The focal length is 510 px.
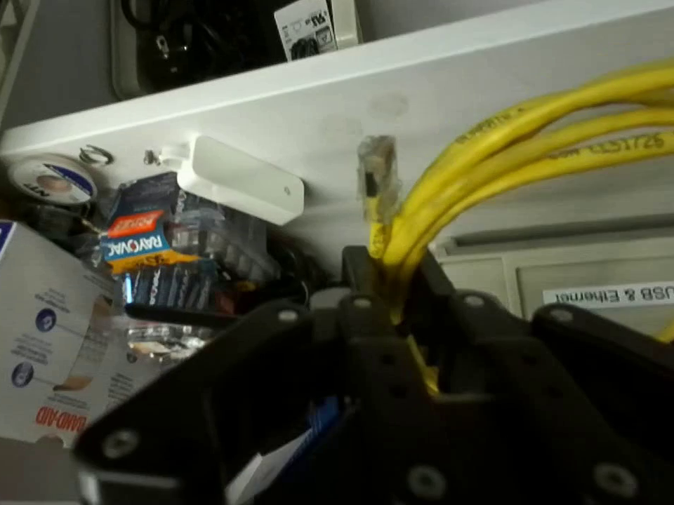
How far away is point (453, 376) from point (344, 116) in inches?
6.59

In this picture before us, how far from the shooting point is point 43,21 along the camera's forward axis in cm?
36.7

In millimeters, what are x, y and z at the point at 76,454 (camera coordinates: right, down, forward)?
(-39, 30, 74)

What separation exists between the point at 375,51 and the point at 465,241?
19.2cm

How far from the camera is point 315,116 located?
0.261 metres

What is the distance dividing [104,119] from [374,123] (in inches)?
5.58

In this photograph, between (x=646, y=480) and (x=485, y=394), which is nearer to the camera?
(x=646, y=480)

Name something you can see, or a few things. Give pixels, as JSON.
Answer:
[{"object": "yellow cable", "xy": [553, 139]}, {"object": "Band-Aid box", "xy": [27, 330]}]

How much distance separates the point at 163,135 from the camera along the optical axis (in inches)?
10.42

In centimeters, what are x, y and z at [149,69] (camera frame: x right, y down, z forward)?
(-16.5, -16.2, 44.4)

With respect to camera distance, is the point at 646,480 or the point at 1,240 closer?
the point at 646,480

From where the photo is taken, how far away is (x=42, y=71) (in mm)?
355

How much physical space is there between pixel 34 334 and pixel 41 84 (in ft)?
0.633

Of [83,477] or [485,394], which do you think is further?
[485,394]

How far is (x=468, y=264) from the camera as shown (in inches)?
15.00

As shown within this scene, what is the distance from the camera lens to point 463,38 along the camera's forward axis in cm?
23.2

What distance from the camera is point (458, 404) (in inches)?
3.78

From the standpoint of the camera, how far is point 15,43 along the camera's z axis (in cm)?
29.8
